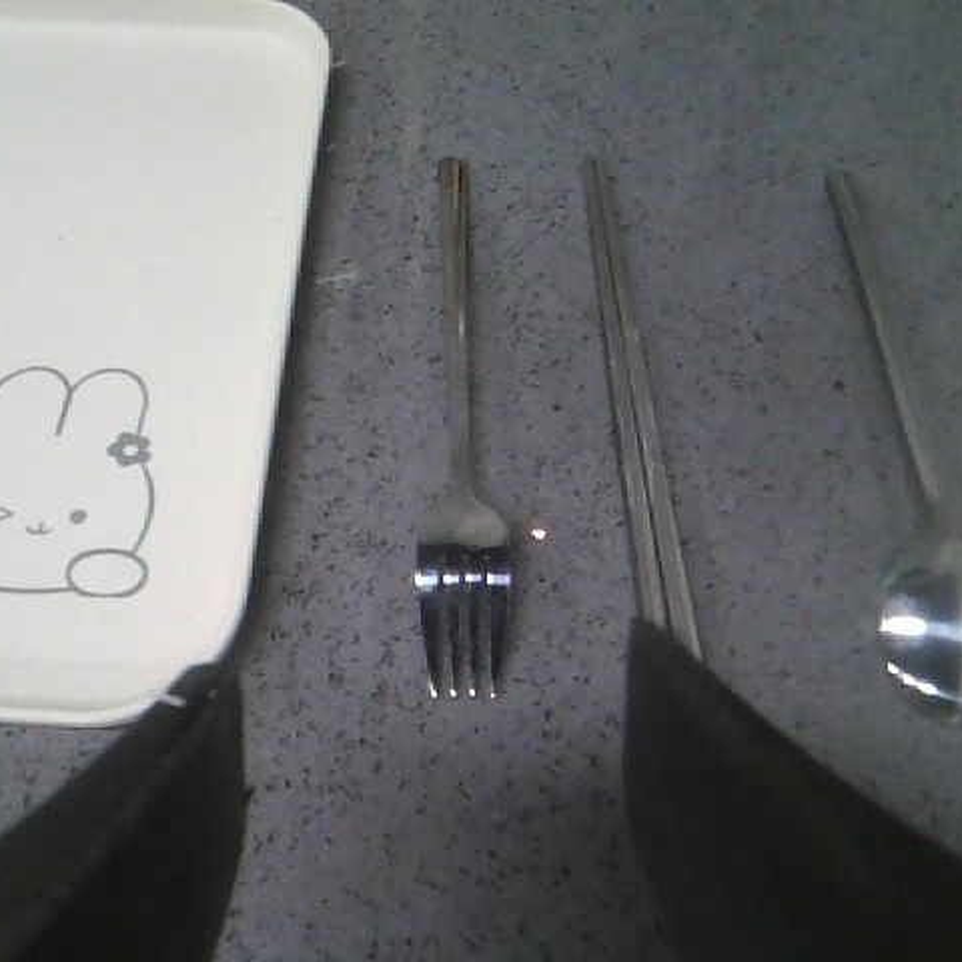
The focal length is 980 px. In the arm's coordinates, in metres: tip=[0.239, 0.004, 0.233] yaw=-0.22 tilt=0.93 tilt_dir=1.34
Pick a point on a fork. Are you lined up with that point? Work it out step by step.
Fork: at (463, 540)
Going straight down, the gripper lands at: (447, 905)
Gap right in the picture ~ 0.007 m
Gap up in the picture ~ 0.085 m
Picture right, in the arm's axes = (cos(yaw), sin(yaw)) = (cos(-0.22), sin(-0.22)) = (0.976, -0.218)
Picture up, in the arm's axes = (-sin(yaw), cos(yaw)) = (0.218, 0.976)
Move = gap right * picture right + gap up * picture up = 0.007 * (0.976, -0.218) + 0.085 * (0.218, 0.976) = (0.025, 0.081) m
Target = tip + move = (0.239, 0.004) + (0.025, 0.081) = (0.264, 0.085) m
Length of the move = sqrt(0.025**2 + 0.081**2) = 0.085 m
Lined up (within 0.02 m)? 0.085 >= 0.02, so no
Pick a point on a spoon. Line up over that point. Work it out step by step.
Spoon: at (954, 630)
Going straight down, the gripper lands at: (447, 905)
Gap right in the picture ~ 0.130 m
Gap up in the picture ~ 0.062 m
Picture right, in the arm's axes = (cos(yaw), sin(yaw)) = (cos(-0.22), sin(-0.22)) = (0.976, -0.218)
Picture up, in the arm's axes = (-sin(yaw), cos(yaw)) = (0.218, 0.976)
Move = gap right * picture right + gap up * picture up = 0.130 * (0.976, -0.218) + 0.062 * (0.218, 0.976) = (0.140, 0.032) m
Target = tip + move = (0.239, 0.004) + (0.140, 0.032) = (0.379, 0.036) m
Length of the move = sqrt(0.140**2 + 0.032**2) = 0.144 m
Lined up already (within 0.02 m)? 0.144 >= 0.02, so no
